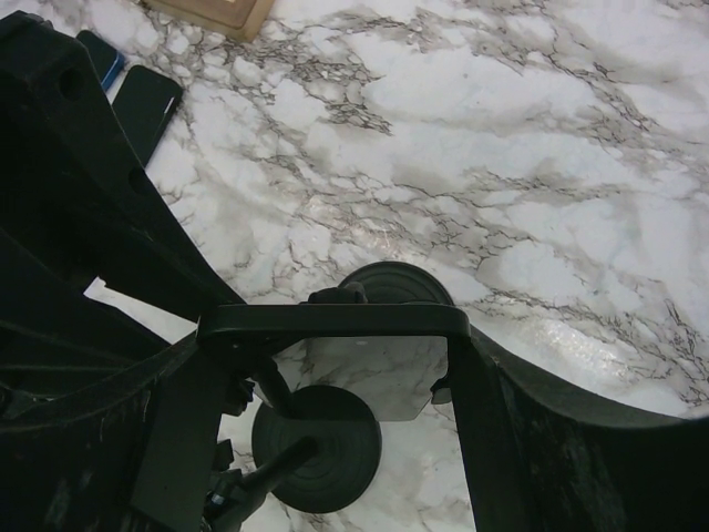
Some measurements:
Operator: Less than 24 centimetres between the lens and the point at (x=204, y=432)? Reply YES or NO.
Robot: YES
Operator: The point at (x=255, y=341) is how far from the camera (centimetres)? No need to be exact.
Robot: Approximately 11 centimetres
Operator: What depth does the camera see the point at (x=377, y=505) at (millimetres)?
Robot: Approximately 352 millimetres
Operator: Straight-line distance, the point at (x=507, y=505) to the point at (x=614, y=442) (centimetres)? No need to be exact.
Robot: Approximately 5 centimetres
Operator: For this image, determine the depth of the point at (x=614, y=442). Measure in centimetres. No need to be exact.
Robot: Approximately 5 centimetres
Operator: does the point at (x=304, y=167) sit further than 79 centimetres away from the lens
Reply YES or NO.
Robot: NO
